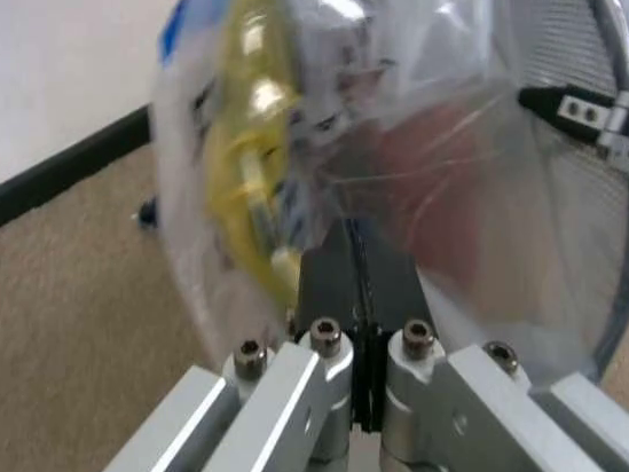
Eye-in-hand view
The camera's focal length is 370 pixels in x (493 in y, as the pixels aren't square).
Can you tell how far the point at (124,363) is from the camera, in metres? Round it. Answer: 0.47 metres.
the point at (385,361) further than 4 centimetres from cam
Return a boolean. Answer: True
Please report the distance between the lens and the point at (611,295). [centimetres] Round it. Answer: 20 centimetres.
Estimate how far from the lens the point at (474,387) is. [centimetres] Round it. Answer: 7 centimetres.
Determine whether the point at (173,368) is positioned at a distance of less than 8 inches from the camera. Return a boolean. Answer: False
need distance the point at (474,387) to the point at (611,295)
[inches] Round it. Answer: 7 inches.
